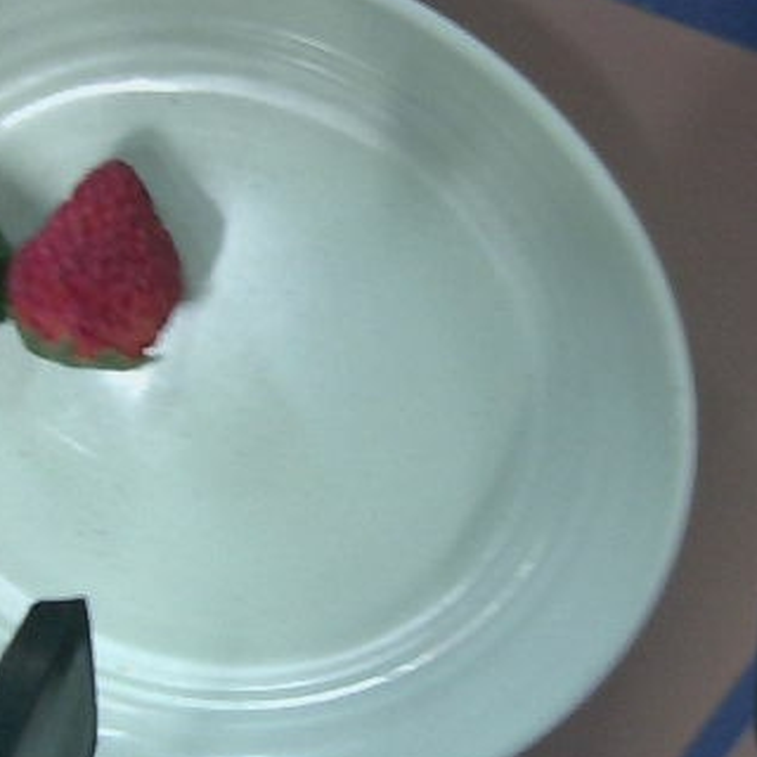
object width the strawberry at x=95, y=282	33 millimeters
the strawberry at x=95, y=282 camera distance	194 millimeters
